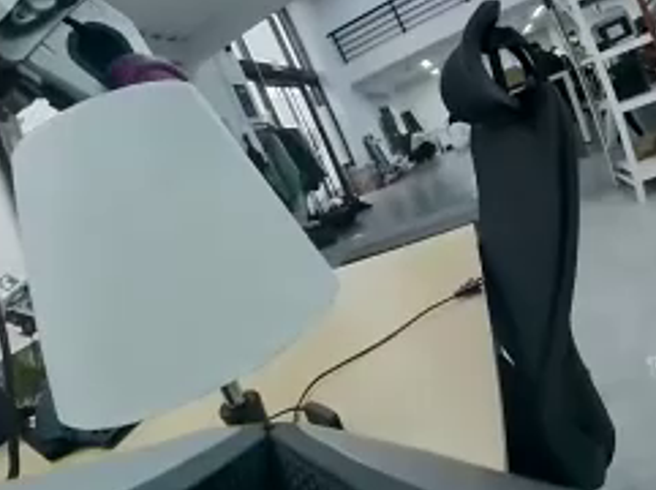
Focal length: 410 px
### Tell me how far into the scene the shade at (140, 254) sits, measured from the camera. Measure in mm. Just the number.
193

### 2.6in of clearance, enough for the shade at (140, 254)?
no

